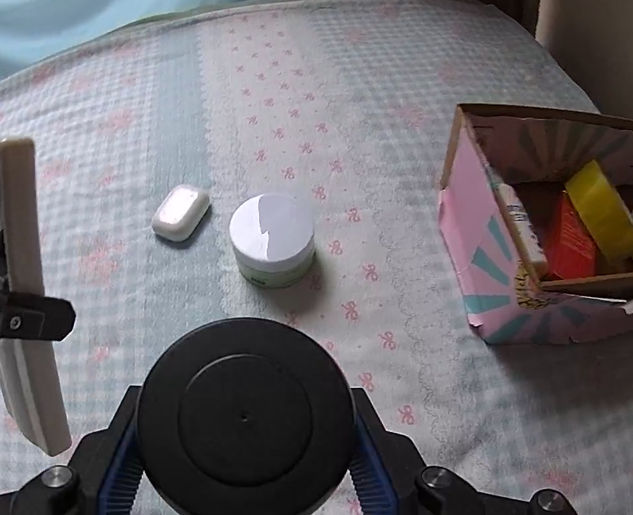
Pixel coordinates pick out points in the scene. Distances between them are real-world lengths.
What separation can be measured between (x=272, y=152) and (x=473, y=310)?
9.96 inches

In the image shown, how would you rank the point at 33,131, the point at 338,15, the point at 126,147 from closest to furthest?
the point at 126,147 < the point at 33,131 < the point at 338,15

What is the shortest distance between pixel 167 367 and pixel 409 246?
0.298 metres

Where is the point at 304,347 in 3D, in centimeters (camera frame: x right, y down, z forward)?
(-0.3, 2.2, 9.9)

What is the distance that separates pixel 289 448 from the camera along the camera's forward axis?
0.085 meters

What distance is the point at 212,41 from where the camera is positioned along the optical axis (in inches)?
22.23

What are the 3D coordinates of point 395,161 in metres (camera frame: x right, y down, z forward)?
(0.084, -0.099, 0.414)

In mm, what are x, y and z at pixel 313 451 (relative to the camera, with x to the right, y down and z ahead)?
(0, 44, 86)

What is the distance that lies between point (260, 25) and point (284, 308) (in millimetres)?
488

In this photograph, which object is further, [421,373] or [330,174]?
[330,174]

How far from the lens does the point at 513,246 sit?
9.90 inches

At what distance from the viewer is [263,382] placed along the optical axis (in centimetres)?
9.1

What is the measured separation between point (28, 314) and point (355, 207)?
0.301 m

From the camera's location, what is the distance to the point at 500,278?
27.6 centimetres

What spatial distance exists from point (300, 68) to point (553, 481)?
0.535 metres

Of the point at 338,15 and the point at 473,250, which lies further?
the point at 338,15

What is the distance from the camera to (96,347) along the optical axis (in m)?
0.310

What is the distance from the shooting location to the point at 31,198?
13.0cm

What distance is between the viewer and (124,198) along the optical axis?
0.398 metres

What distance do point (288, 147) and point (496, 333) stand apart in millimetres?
274

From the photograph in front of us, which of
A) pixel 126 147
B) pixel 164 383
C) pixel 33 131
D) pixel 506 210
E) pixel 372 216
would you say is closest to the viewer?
pixel 164 383

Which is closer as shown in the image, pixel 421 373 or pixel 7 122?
pixel 421 373

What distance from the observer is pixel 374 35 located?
56.5cm
